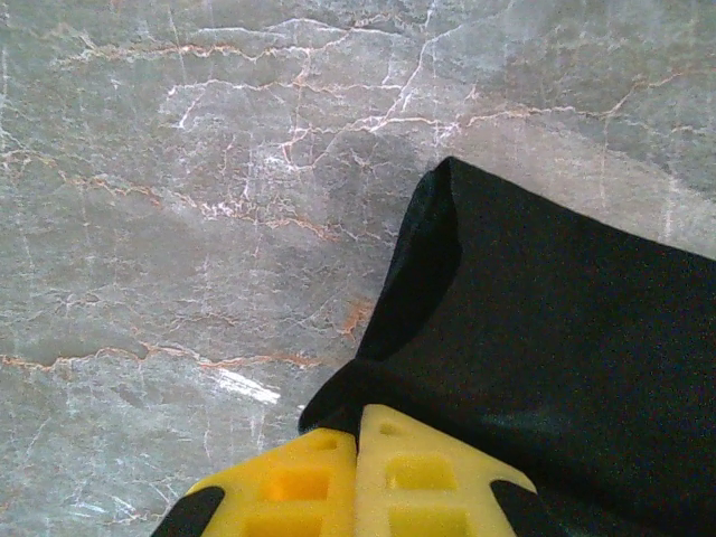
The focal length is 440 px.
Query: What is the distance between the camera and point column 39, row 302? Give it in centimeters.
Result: 13.2cm
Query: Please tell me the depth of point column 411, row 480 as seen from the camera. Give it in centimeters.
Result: 7.1cm
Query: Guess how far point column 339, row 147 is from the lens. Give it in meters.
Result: 0.120m
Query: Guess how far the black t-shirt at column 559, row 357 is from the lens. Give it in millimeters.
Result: 138mm
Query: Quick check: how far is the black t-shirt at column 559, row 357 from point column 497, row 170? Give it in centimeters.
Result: 6.3cm
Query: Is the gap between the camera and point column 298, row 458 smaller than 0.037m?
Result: no
